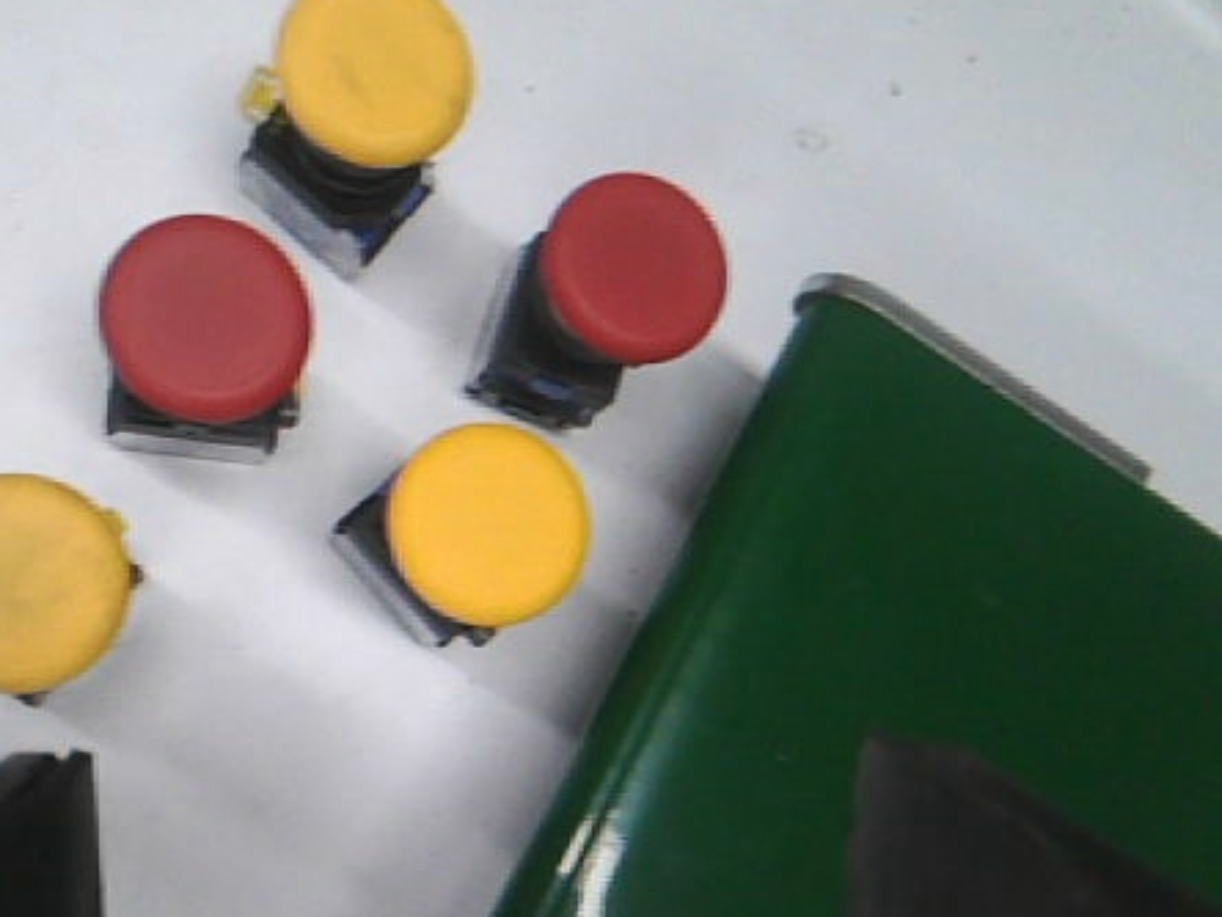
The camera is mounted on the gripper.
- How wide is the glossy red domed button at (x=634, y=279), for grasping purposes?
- ~0.037m
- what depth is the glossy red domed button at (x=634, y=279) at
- ~0.261m
